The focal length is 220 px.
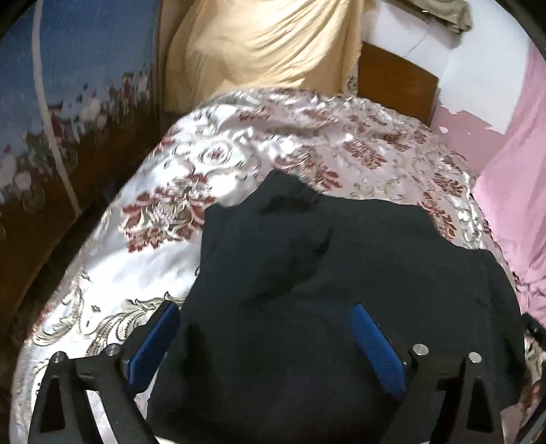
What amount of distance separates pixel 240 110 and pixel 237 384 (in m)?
0.576

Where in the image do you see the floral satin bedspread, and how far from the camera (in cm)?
(183, 177), 33.8 cm

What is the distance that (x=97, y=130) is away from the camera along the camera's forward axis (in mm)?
575

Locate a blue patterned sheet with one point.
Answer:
(53, 97)

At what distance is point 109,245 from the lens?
0.212m

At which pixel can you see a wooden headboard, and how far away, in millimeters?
[397,83], 1247 millimeters

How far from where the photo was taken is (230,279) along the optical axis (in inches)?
5.50

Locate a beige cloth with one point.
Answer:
(266,36)

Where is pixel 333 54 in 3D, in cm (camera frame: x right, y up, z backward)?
(39.7, 109.5, -111.4)

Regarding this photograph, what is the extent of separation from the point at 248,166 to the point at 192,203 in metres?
0.150

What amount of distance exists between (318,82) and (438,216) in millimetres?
1067

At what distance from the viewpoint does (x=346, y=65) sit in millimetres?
1214

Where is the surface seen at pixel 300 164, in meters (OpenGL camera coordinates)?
(0.059, 0.122, -0.465)

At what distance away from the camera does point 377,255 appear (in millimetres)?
179

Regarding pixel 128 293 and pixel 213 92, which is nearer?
pixel 128 293

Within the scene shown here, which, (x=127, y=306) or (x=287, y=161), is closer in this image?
(x=127, y=306)

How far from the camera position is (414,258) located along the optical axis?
7.10 inches

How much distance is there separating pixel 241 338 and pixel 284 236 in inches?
3.28

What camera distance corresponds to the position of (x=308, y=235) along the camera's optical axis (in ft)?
0.594

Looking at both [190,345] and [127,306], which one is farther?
[127,306]

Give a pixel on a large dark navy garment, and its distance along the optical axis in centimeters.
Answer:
[324, 279], 16.6 centimeters

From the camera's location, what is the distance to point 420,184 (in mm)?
580
